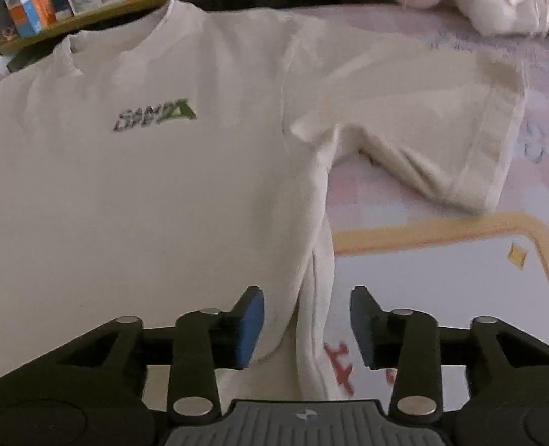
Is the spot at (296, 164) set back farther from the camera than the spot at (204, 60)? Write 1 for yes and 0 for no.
0
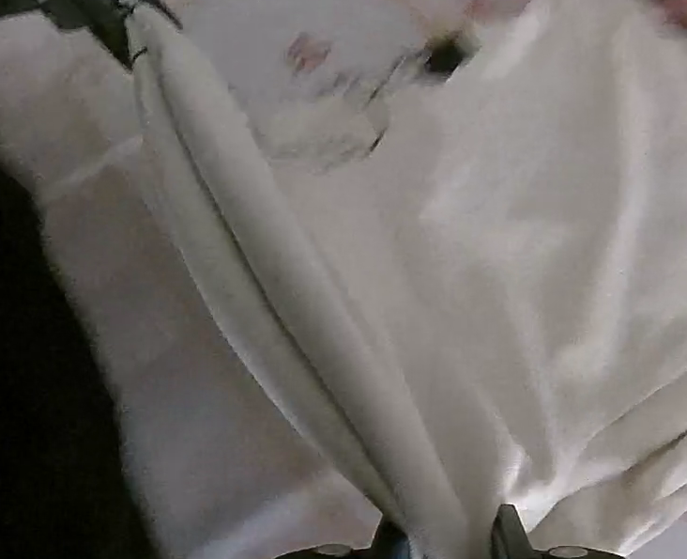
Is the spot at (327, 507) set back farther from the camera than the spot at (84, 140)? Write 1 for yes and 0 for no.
0
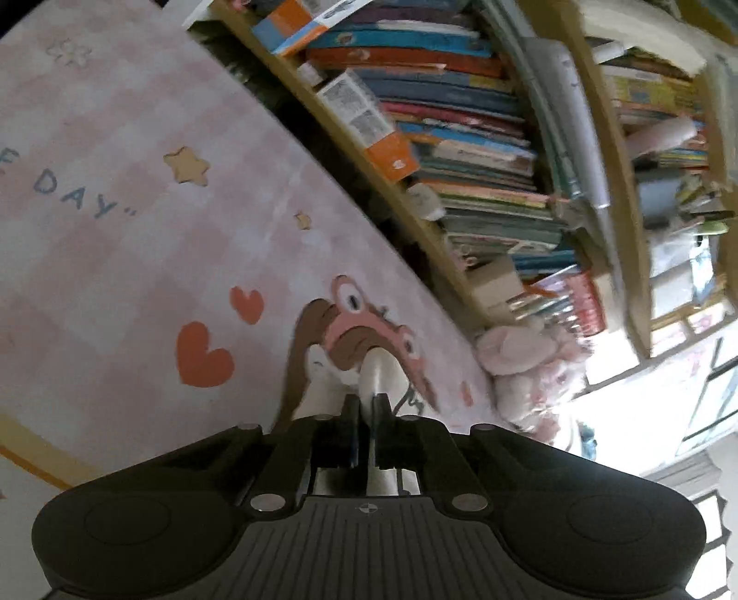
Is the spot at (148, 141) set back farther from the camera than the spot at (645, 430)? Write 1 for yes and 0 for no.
0
